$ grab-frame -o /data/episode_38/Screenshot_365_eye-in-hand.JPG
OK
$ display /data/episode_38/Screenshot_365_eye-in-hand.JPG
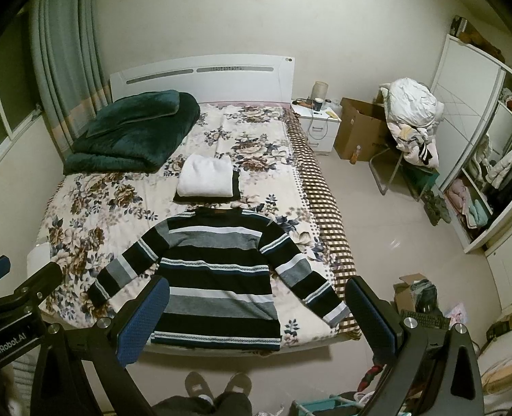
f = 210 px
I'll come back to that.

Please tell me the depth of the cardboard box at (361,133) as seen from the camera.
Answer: 1.70 meters
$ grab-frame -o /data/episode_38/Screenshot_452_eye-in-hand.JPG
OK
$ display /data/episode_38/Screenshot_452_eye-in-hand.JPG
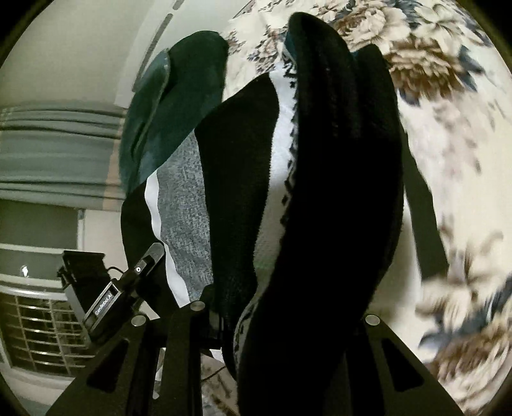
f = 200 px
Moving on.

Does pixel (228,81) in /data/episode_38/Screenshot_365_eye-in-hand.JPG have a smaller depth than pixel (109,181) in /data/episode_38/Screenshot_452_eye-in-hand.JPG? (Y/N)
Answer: N
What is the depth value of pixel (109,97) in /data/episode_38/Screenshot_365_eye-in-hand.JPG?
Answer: 1.52 meters
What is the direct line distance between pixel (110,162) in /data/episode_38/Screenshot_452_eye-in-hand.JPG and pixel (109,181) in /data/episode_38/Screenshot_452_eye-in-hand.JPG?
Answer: 0.16 meters
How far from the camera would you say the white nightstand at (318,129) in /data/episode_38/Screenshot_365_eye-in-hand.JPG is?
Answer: 1.72 meters
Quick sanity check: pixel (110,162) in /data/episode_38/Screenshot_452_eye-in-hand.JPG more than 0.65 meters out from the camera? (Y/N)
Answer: Y
